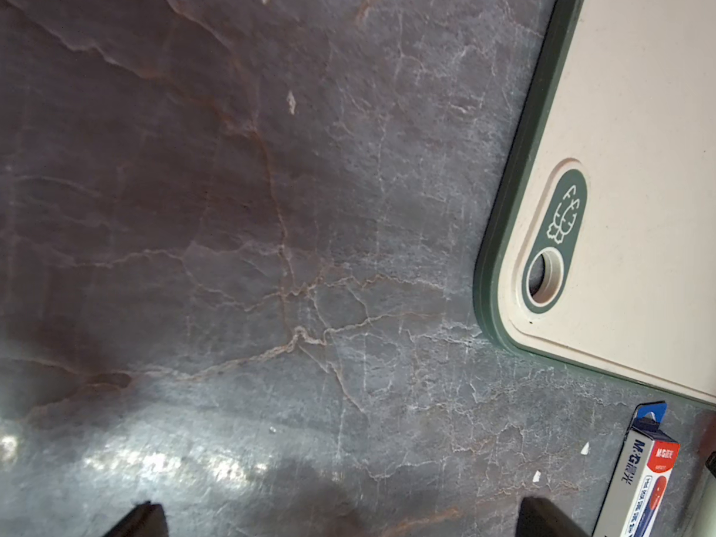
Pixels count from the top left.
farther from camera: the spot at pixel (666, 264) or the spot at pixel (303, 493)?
spot at pixel (666, 264)

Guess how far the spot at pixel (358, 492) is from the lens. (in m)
0.163

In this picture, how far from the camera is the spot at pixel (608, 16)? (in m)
0.191

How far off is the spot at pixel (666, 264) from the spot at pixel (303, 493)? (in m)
0.253

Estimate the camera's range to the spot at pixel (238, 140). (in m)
0.121

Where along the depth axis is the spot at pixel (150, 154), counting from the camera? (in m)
0.110

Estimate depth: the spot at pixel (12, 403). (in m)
0.099

